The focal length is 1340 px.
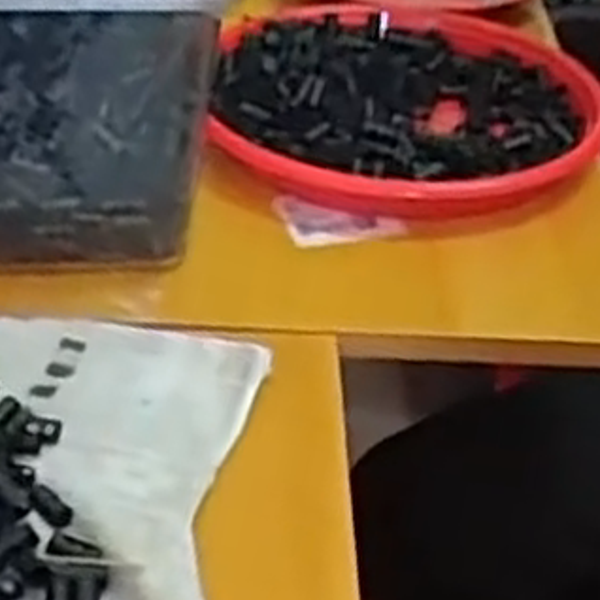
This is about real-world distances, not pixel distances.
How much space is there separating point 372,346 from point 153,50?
0.174 metres

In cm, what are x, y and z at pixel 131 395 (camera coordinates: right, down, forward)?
(-6.9, 3.9, 55.1)

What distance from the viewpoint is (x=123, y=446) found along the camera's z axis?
0.528 metres

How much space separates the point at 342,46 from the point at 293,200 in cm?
16.2

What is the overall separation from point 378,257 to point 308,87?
124 millimetres

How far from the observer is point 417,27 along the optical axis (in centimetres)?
85.2

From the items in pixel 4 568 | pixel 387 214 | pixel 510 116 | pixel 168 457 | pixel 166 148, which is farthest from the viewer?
pixel 510 116

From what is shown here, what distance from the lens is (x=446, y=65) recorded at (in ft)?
2.634

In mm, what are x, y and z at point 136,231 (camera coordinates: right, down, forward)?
(-75, -32, 620)

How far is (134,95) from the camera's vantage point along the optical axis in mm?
641

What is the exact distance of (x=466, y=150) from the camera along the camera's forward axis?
27.27 inches

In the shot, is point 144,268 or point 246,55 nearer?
point 144,268

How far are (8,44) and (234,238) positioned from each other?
0.171m

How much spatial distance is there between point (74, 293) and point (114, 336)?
0.175 feet

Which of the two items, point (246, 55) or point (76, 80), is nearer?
point (76, 80)

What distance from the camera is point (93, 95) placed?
0.638 meters

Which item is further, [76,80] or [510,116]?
[510,116]

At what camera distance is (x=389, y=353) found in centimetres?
60.8

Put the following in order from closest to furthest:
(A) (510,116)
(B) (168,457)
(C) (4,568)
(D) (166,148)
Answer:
(C) (4,568)
(B) (168,457)
(D) (166,148)
(A) (510,116)

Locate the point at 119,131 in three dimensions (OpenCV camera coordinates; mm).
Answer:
(-81, -76, 605)

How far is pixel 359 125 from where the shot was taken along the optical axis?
717 mm

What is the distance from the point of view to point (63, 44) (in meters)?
0.654

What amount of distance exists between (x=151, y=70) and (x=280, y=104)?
110 millimetres
